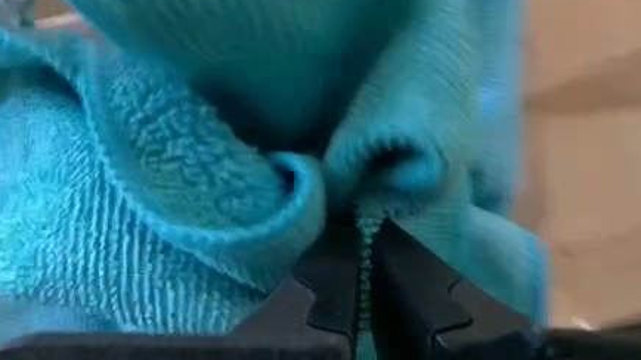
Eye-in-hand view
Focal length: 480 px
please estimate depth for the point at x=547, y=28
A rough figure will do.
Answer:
About 19 centimetres.
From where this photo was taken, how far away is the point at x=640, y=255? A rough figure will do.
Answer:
About 23 centimetres.
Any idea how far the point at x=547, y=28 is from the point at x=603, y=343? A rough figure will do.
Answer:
About 19 centimetres.
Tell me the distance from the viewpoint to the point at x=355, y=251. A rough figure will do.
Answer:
About 9 centimetres.
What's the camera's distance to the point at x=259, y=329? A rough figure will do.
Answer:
About 6 centimetres.
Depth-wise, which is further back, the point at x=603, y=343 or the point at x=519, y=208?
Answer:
The point at x=519, y=208.
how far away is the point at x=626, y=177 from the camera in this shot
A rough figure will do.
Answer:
About 22 centimetres.
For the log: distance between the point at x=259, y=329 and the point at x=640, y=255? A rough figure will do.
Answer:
About 23 centimetres.
